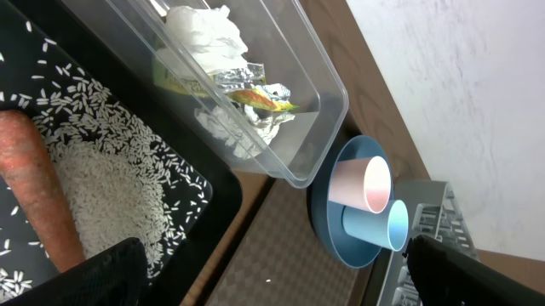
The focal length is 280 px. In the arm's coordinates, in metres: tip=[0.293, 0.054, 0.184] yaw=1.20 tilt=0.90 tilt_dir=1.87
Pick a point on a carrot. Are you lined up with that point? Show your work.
Carrot: at (27, 170)
Spot straight below the gripper: (113, 200)
Error right in the picture ~ -0.056 m
Error up in the picture ~ 0.025 m
Picture right, in the arm's axes = (cos(yaw), sin(yaw)) = (cos(1.20), sin(1.20)) = (0.362, 0.932)
Picture up, in the arm's axes = (-sin(yaw), cos(yaw)) = (-0.932, 0.362)
Move = error right * picture right + error up * picture up = -0.056 * (0.362, 0.932) + 0.025 * (-0.932, 0.362) = (-0.044, -0.043) m
Target = tip + move = (0.293, 0.054) + (-0.044, -0.043) = (0.249, 0.011) m
Distance to move = sqrt((-0.044)**2 + (-0.043)**2) = 0.062 m
Lined up (within 0.02 m)? 0.062 >= 0.02, so no
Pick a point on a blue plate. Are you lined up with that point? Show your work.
Blue plate: at (356, 252)
Spot straight below the gripper: (113, 200)
Error right in the picture ~ 0.346 m
Error up in the picture ~ -0.105 m
Picture right, in the arm's axes = (cos(yaw), sin(yaw)) = (cos(1.20), sin(1.20)) = (0.362, 0.932)
Picture up, in the arm's axes = (-sin(yaw), cos(yaw)) = (-0.932, 0.362)
Move = error right * picture right + error up * picture up = 0.346 * (0.362, 0.932) + (-0.105) * (-0.932, 0.362) = (0.223, 0.284) m
Target = tip + move = (0.293, 0.054) + (0.223, 0.284) = (0.516, 0.338) m
Distance to move = sqrt(0.223**2 + 0.284**2) = 0.361 m
Lined up (within 0.02 m)? 0.361 >= 0.02, so no
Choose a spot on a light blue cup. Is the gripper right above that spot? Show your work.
Light blue cup: at (381, 229)
Spot straight below the gripper: (113, 200)
Error right in the picture ~ 0.326 m
Error up in the picture ~ -0.057 m
Picture right, in the arm's axes = (cos(yaw), sin(yaw)) = (cos(1.20), sin(1.20)) = (0.362, 0.932)
Picture up, in the arm's axes = (-sin(yaw), cos(yaw)) = (-0.932, 0.362)
Move = error right * picture right + error up * picture up = 0.326 * (0.362, 0.932) + (-0.057) * (-0.932, 0.362) = (0.171, 0.283) m
Target = tip + move = (0.293, 0.054) + (0.171, 0.283) = (0.464, 0.337) m
Distance to move = sqrt(0.171**2 + 0.283**2) = 0.331 m
Lined up (within 0.02 m)? 0.331 >= 0.02, so no
